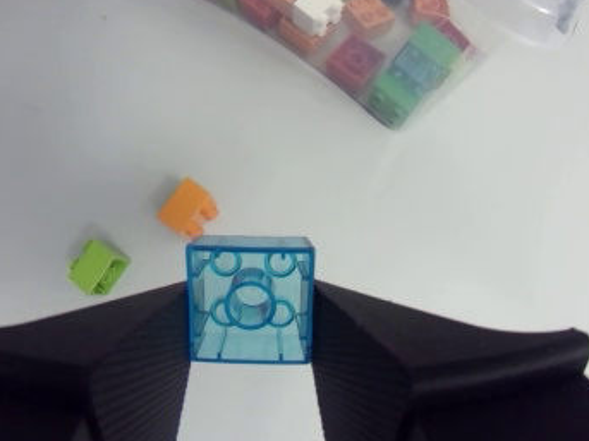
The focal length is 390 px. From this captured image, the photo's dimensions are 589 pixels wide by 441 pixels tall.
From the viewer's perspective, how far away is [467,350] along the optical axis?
0.049 meters

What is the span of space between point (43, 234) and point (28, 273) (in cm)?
3.3

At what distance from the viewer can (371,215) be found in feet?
0.870

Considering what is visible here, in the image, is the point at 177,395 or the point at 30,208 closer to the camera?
the point at 177,395

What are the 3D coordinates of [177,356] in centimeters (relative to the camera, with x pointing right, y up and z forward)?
(-2.6, -3.2, 8.3)

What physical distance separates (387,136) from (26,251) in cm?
28.5

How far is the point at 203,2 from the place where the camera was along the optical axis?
291mm

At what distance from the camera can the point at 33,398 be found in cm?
3.8

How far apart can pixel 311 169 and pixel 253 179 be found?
4.1 centimetres

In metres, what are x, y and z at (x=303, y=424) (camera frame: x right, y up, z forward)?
(0.008, -0.137, 0.236)

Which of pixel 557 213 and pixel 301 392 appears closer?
pixel 301 392

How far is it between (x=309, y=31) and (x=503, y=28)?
0.505ft

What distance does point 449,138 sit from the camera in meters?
0.280

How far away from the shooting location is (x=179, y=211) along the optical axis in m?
0.226

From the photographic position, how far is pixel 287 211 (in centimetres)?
26.2

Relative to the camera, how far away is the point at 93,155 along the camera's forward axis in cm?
26.1

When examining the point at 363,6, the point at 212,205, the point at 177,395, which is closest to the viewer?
the point at 177,395

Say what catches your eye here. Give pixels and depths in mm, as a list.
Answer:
- translucent blue brick (251,296): 98 mm
